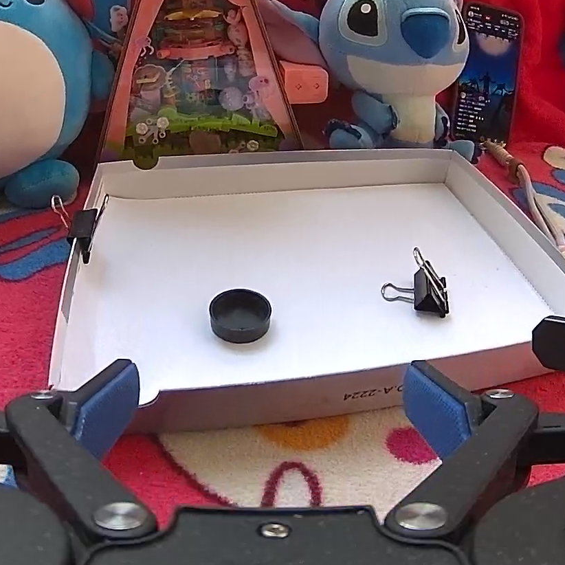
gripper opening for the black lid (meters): 0.034
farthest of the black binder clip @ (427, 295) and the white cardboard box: white cardboard box
